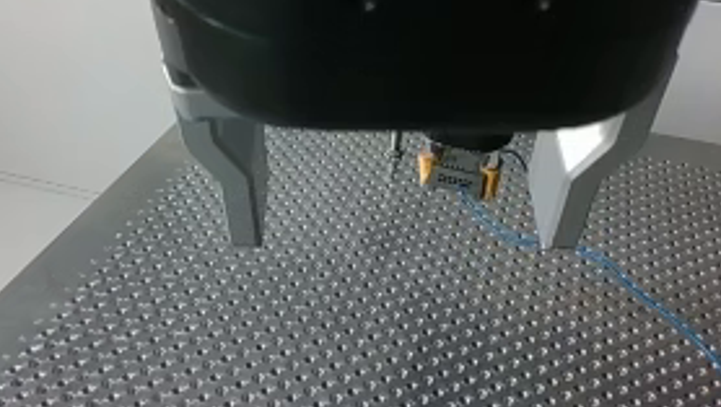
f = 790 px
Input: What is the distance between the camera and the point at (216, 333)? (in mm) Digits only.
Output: 622
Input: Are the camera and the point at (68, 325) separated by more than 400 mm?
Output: yep
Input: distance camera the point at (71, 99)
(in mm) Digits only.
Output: 1814
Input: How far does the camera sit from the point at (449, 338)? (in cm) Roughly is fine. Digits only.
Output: 64
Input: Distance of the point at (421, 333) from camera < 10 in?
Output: nope
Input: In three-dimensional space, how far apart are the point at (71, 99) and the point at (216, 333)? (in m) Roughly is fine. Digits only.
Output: 1.36
